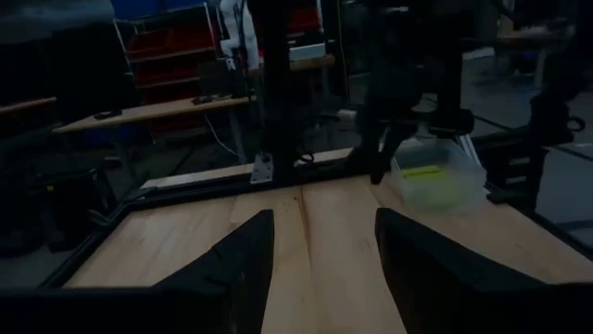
**Question:** How far is point (322, 54) away from point (170, 273)?
A: 239cm
B: 421cm
**Answer:** A

**Question:** Which of point (219, 51) or point (29, 276) is the shorter distance from the camera?
A: point (29, 276)
B: point (219, 51)
**Answer:** A

**Question:** Quick one: depth of point (99, 175)?
A: 1006cm
B: 103cm
C: 221cm
D: 471cm
**Answer:** C

**Question:** Could you figure out which of point (170, 273) and point (50, 217) is farther away?
A: point (170, 273)
B: point (50, 217)
**Answer:** B

**Question:** camera to point (232, 45) distance pls
A: 248cm
B: 58cm
C: 120cm
**Answer:** A

